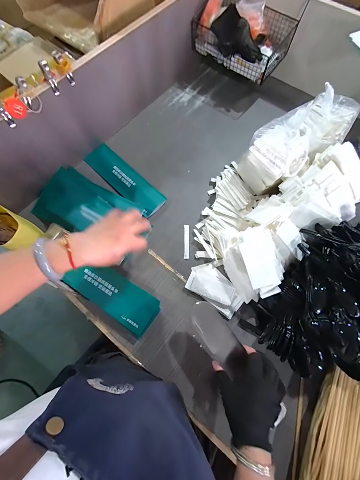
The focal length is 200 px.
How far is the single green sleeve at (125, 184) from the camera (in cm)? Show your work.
Endpoints: (92, 151), (158, 209)
Real span ≈ 25.2 cm
Span in the image = √((158 - 92)² + (209 - 151)²) = 88 px
Distance = focal length × real span / span in the image = 200 × 25.2 / 88 = 57.3 cm
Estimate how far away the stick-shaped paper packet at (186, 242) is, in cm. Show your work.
Endpoints: (186, 224), (186, 259)
Real span ≈ 9.1 cm
Span in the image = 259 - 224 = 35 px
Distance = focal length × real span / span in the image = 200 × 9.1 / 35 = 52.0 cm
